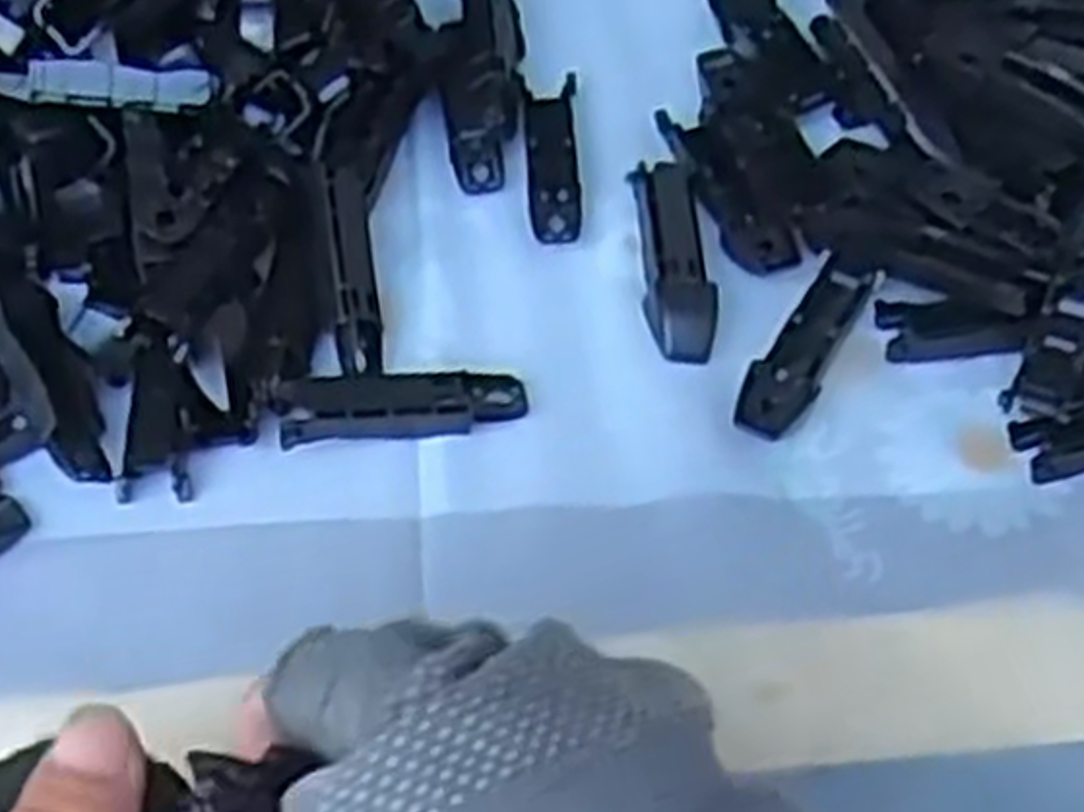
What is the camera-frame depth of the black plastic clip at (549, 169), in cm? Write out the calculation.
Edge pixels: (566, 79), (573, 242)
True span across the view ≈ 4.9 cm
Apparent span = √((573 − 566)² + (242 − 79)²) = 163 px
Focal length ≈ 1540 px
Depth = focal length × true span ÷ apparent span = 1540 × 4.9 ÷ 163 = 46.3 cm
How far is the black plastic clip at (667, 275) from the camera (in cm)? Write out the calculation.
Edge pixels: (663, 161), (688, 363)
True span across the view ≈ 5.8 cm
Apparent span = √((688 − 663)² + (363 − 161)²) = 204 px
Depth = focal length × true span ÷ apparent span = 1540 × 5.8 ÷ 204 = 43.8 cm
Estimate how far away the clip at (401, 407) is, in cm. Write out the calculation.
Edge pixels: (279, 415), (526, 393)
True span across the view ≈ 6.6 cm
Apparent span = √((526 − 279)² + (415 − 393)²) = 248 px
Depth = focal length × true span ÷ apparent span = 1540 × 6.6 ÷ 248 = 41.0 cm
